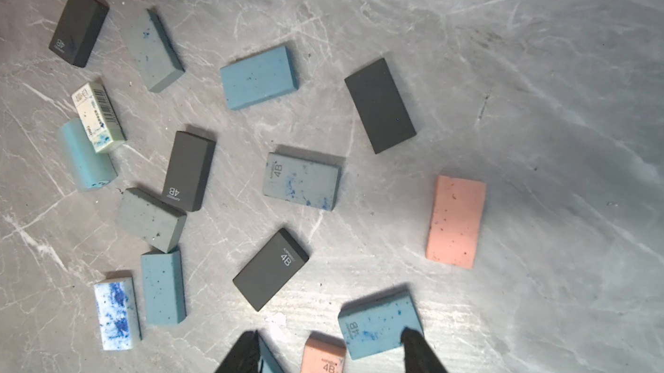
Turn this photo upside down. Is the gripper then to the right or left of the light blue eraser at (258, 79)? left
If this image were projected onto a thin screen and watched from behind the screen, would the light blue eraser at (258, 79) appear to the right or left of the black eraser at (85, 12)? left
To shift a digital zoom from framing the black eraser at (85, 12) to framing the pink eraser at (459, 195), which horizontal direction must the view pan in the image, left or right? right
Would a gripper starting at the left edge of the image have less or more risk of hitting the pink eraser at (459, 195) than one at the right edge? less
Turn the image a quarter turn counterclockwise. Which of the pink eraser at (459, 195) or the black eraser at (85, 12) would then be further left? the black eraser
